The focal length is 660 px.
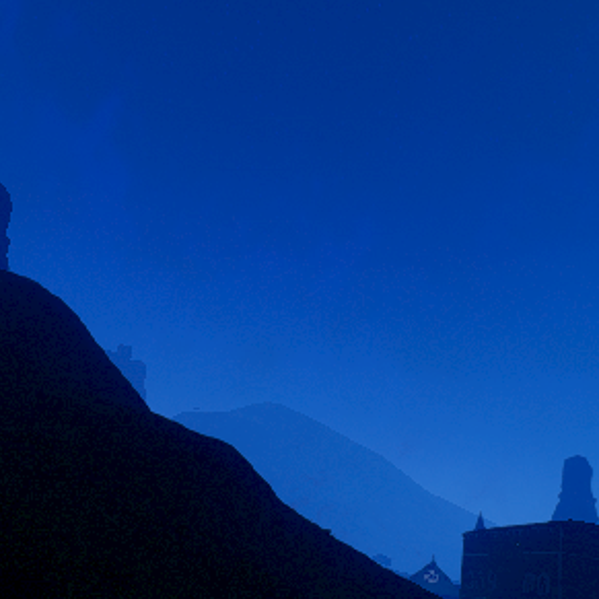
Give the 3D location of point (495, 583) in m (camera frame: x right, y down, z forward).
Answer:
(17.31, 25.52, 60.17)

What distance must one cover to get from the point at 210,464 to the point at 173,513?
7517 mm

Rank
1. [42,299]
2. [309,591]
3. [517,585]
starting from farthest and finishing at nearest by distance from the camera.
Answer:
[517,585]
[42,299]
[309,591]

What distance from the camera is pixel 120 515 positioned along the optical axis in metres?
22.2

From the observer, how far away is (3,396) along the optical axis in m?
28.0

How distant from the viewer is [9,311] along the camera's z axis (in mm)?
40574

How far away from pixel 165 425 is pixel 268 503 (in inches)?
312

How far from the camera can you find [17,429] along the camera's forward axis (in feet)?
82.0

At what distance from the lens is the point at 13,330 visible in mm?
37800

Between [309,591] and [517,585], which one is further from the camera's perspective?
[517,585]

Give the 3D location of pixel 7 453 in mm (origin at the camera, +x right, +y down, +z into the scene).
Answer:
(-10940, 5720, 22836)

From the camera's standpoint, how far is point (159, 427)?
3144cm

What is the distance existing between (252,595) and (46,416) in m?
12.9

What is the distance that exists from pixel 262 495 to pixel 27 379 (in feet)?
46.7

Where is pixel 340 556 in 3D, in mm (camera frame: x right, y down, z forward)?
(2362, 14554, 36706)

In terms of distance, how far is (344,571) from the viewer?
116 ft

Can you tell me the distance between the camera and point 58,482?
72.5ft

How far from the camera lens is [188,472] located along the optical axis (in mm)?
28594

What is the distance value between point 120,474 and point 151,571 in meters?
6.84

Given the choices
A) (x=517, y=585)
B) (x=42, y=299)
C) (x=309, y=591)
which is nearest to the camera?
(x=309, y=591)

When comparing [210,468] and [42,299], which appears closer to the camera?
[210,468]

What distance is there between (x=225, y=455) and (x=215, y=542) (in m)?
10.8

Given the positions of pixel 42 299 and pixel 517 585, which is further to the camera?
pixel 517 585
